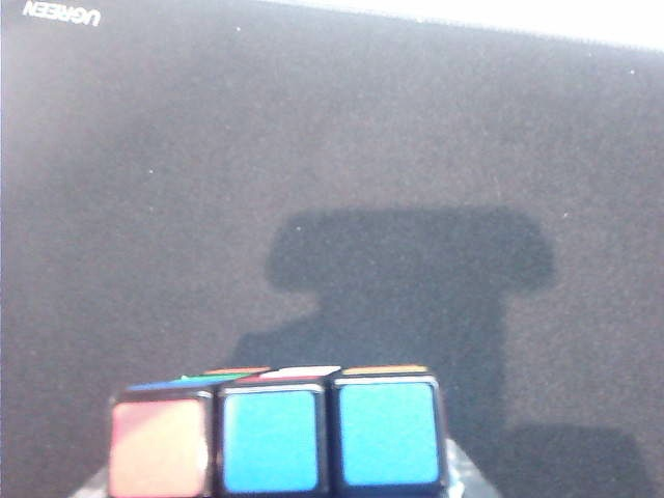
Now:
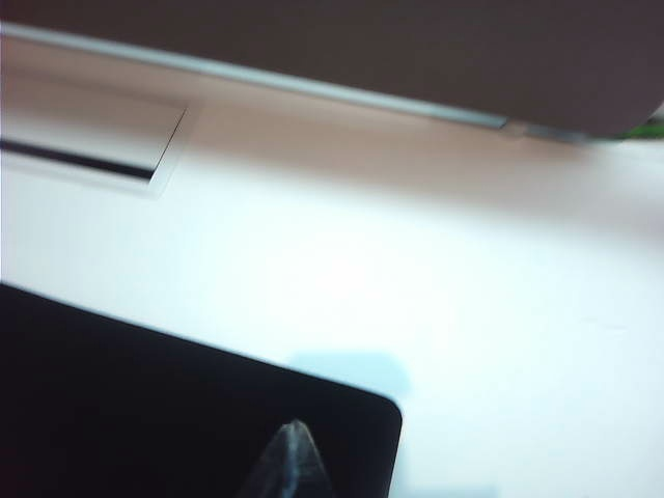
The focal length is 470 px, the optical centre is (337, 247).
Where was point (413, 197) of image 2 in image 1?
out of view
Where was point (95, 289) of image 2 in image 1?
out of view
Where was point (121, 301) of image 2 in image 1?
out of view
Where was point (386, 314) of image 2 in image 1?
out of view
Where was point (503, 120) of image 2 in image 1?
out of view
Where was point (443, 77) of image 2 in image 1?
out of view
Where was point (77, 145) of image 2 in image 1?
out of view
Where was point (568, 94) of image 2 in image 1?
out of view
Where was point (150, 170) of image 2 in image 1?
out of view
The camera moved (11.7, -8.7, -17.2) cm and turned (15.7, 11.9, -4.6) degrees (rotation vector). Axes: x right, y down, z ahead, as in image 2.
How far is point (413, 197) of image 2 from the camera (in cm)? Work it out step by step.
In image 1: out of view, so can't triangulate
Depth by eye ≈ 41.9 cm
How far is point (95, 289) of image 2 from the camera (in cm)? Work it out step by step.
In image 1: out of view, so can't triangulate
Depth by eye ≈ 36.5 cm
